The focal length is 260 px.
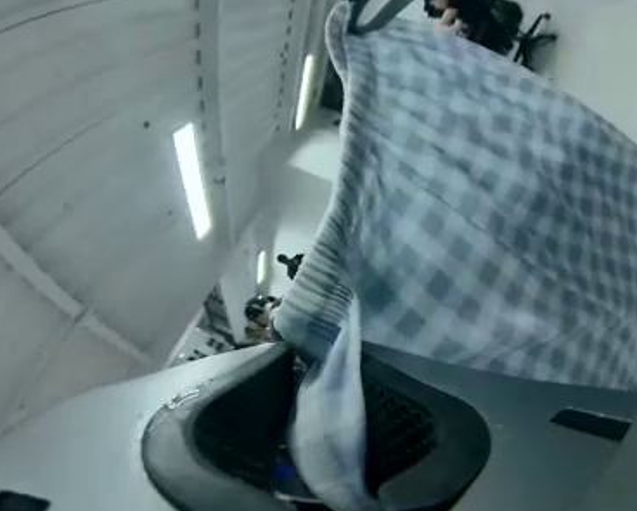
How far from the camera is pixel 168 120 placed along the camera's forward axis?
71.91 inches

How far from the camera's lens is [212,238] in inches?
141.49

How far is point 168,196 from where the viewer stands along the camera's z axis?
229.3 cm

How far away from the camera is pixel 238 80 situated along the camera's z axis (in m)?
2.475

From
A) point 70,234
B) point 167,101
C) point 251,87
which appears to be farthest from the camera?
point 251,87

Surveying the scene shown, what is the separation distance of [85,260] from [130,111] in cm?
118.0

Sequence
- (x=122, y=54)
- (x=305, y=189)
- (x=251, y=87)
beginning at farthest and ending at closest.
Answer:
1. (x=305, y=189)
2. (x=251, y=87)
3. (x=122, y=54)

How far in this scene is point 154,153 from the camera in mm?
1860

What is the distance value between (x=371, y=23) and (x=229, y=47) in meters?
2.836

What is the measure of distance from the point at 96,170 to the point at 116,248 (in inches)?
29.53

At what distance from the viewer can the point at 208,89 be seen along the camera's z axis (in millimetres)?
1984

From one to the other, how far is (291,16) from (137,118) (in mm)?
2824

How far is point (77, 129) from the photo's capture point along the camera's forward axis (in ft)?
3.611

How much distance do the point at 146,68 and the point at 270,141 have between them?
2.954 meters

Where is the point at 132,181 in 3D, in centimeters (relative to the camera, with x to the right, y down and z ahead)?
(-150.3, -56.3, 175.9)

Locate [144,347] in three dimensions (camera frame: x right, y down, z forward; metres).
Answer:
(-2.121, 1.204, 2.837)

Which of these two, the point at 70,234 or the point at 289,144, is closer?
the point at 70,234

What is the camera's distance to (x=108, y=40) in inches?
37.87

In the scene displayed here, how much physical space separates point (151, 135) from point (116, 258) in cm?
110.5

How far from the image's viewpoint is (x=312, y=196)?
4.347 m

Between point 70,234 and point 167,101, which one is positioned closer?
point 70,234

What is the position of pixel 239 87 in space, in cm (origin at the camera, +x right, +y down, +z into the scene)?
(-91.5, -194.4, 256.8)

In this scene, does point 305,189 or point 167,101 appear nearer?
point 167,101
